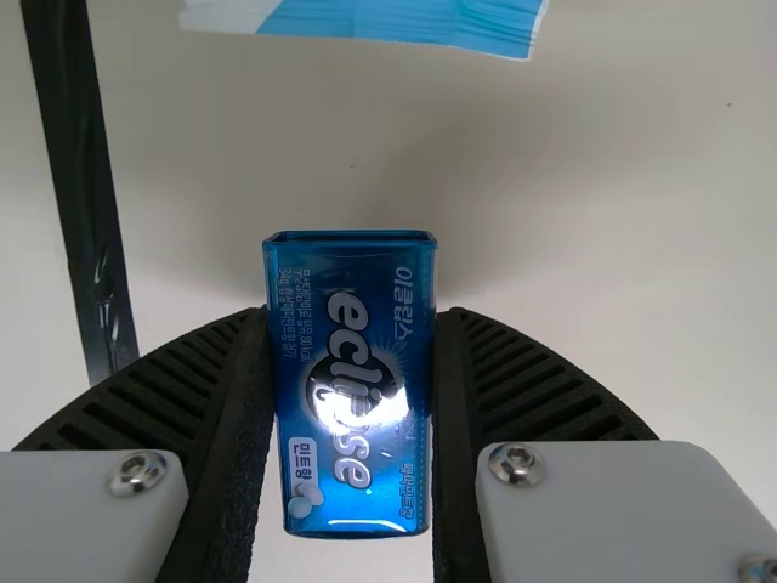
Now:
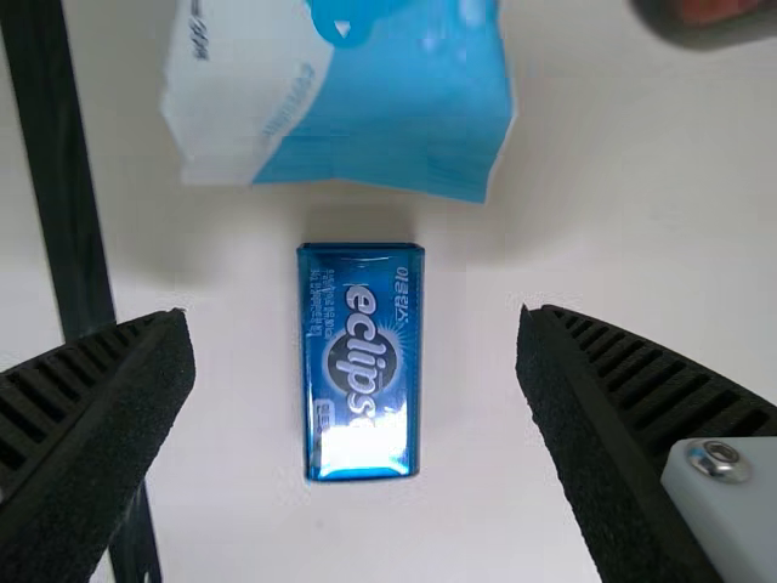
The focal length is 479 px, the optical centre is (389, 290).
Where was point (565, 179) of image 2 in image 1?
[617, 66]
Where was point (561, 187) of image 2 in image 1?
[612, 76]
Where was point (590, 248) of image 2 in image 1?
[643, 149]
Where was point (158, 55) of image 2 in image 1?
out of view
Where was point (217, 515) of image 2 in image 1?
hidden
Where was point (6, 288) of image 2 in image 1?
[2, 173]
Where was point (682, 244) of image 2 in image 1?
[754, 149]
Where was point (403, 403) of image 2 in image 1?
moved
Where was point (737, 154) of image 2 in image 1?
out of view
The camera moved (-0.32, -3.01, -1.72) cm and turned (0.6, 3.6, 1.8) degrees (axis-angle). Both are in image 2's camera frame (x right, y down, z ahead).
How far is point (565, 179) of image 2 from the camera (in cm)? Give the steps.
Match in image 1: (617, 66)
Lens distortion: small
Corrected for the turn = (617, 66) rotated by (-0.6, -3.6, -1.8) degrees = (573, 72)
Parallax in y = 72 - 179 = -107 px
Pixels from centre = 72 - 290 = -218 px
Depth = (focal length * move down - pixels from centre * move ahead) / parallax = (479 * (-3.01) - (-218) * (-1.72)) / (-107) = (-1441.79 - 374.96) / (-107) = -1816.75 / (-107) = 17.0 cm
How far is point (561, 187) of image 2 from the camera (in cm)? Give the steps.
Match in image 1: (612, 76)
Lens distortion: small
Corrected for the turn = (612, 76) rotated by (-0.6, -3.6, -1.8) degrees = (569, 81)
Parallax in y = 81 - 187 = -106 px
Pixels from centre = 81 - 290 = -209 px
Depth = (focal length * move down - pixels from centre * move ahead) / parallax = (479 * (-3.01) - (-209) * (-1.72)) / (-106) = (-1441.79 - 359.48) / (-106) = -1801.27 / (-106) = 17.0 cm
